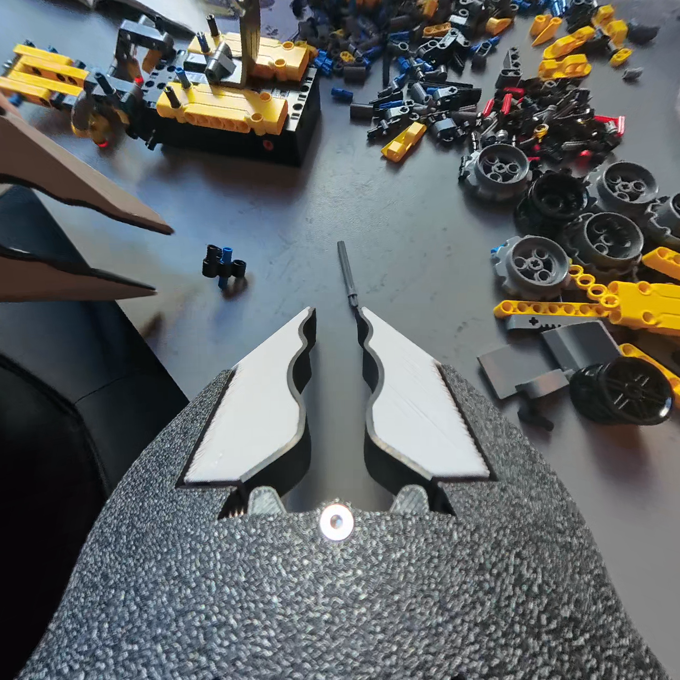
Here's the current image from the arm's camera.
The point at (414,246) or the point at (412,434), which one's closer?
Answer: The point at (412,434).
The point at (552,296) — depth? Report lengths in mm.
Answer: 152 millimeters.
Which sits closer to the camera, the point at (25,229) or the point at (655,268), in this frame?
Answer: The point at (655,268).
How far away does the point at (200,602) sit from the point where this was shot? Report lengths in mm.
Answer: 42 millimeters.
What's the camera's distance to the point at (169,66)? Report lengths in mm.
Answer: 185 millimeters.
In the actual world, the point at (655,268) is how far from the point at (412,434)? Report lengths in mm.
Answer: 185 millimeters.
